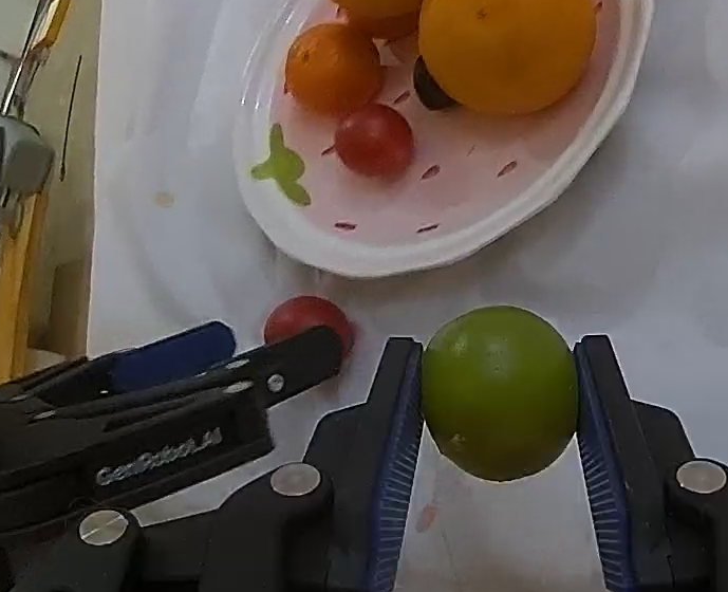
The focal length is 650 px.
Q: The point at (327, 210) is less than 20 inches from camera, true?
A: yes
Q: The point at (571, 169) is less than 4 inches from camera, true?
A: no
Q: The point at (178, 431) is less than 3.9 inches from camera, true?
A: no
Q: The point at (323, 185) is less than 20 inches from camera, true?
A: yes
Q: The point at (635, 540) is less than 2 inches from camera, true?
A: no
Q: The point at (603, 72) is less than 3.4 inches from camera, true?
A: no
